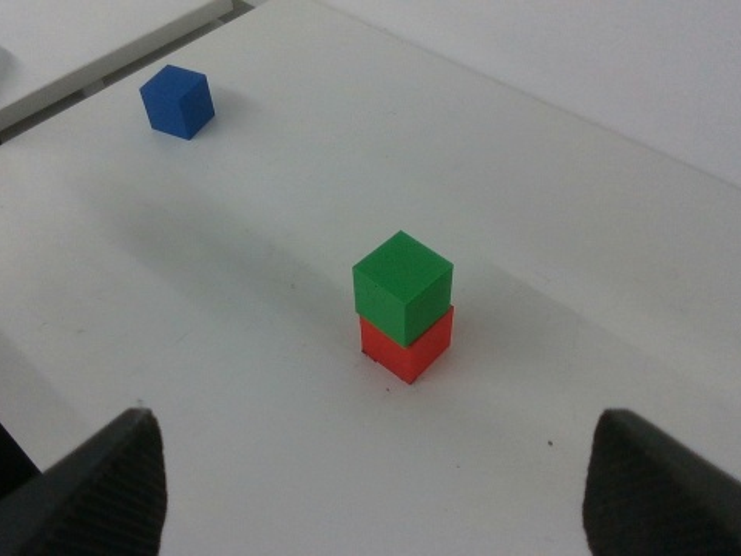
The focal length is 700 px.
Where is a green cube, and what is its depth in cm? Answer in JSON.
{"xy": [403, 275], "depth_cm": 47.0}
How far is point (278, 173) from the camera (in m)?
0.700
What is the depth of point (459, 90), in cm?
78.5
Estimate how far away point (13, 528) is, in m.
0.078
